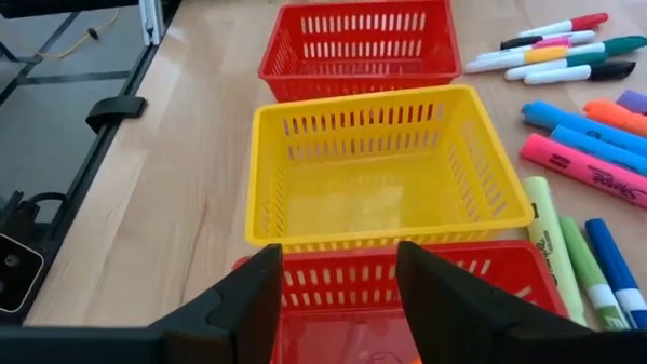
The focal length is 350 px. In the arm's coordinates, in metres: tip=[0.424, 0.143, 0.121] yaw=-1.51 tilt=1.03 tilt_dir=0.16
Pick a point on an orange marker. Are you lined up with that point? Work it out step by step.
Orange marker: at (605, 111)
Where the gripper would land if lowered straight down: (356, 352)
Offset right in the picture ≈ 0.203 m
Offset up in the picture ≈ 0.163 m
Picture right, in the arm's axes = (cos(yaw), sin(yaw)) = (cos(-1.51), sin(-1.51)) = (0.061, -0.998)
Picture up, in the arm's axes = (-sin(yaw), cos(yaw)) = (0.998, 0.061)
Move = offset right × picture right + offset up × picture up = 0.203 × (0.061, -0.998) + 0.163 × (0.998, 0.061) = (0.175, -0.193) m
Goal = tip + move = (0.424, 0.143) + (0.175, -0.193) = (0.599, -0.050) m
Distance to move = √(0.175² + (-0.193)²) = 0.261 m
Lined up (within 0.02 m)? 0.261 ≥ 0.02, so no
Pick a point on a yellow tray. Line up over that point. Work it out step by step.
Yellow tray: at (381, 169)
Where the gripper would land if lowered straight down: (356, 352)
Offset right in the picture ≈ 0.031 m
Offset up in the picture ≈ 0.133 m
Picture right, in the arm's axes = (cos(yaw), sin(yaw)) = (cos(-1.51), sin(-1.51)) = (0.061, -0.998)
Picture up, in the arm's axes = (-sin(yaw), cos(yaw)) = (0.998, 0.061)
Move = offset right × picture right + offset up × picture up = 0.031 × (0.061, -0.998) + 0.133 × (0.998, 0.061) = (0.135, -0.023) m
Goal = tip + move = (0.424, 0.143) + (0.135, -0.023) = (0.559, 0.120) m
Distance to move = √(0.135² + (-0.023)²) = 0.137 m
Lined up before the move (within 0.02 m)? 0.137 ≥ 0.02, so no
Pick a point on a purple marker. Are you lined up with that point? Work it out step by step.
Purple marker: at (631, 100)
Where the gripper would land if lowered straight down: (356, 352)
Offset right in the picture ≈ 0.227 m
Offset up in the picture ≈ 0.173 m
Picture right, in the arm's axes = (cos(yaw), sin(yaw)) = (cos(-1.51), sin(-1.51)) = (0.061, -0.998)
Picture up, in the arm's axes = (-sin(yaw), cos(yaw)) = (0.998, 0.061)
Move = offset right × picture right + offset up × picture up = 0.227 × (0.061, -0.998) + 0.173 × (0.998, 0.061) = (0.187, -0.216) m
Goal = tip + move = (0.424, 0.143) + (0.187, -0.216) = (0.611, -0.073) m
Distance to move = √(0.187² + (-0.216)²) = 0.286 m
Lined up (within 0.02 m)? 0.286 ≥ 0.02, so no
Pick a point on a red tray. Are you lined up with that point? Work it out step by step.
Red tray: at (348, 48)
Where the gripper would land if lowered straight down: (356, 352)
Offset right in the picture ≈ 0.017 m, after correcting for the viewing angle (in raw pixels, the point is left of the landing spot)
Offset up in the picture ≈ 0.276 m
Picture right, in the arm's axes = (cos(yaw), sin(yaw)) = (cos(-1.51), sin(-1.51)) = (0.061, -0.998)
Picture up, in the arm's axes = (-sin(yaw), cos(yaw)) = (0.998, 0.061)
Move = offset right × picture right + offset up × picture up = 0.017 × (0.061, -0.998) + 0.276 × (0.998, 0.061) = (0.276, 0.000) m
Goal = tip + move = (0.424, 0.143) + (0.276, 0.000) = (0.700, 0.143) m
Distance to move = √(0.276² + 0.000²) = 0.276 m
Lined up (within 0.02 m)? 0.276 ≥ 0.02, so no
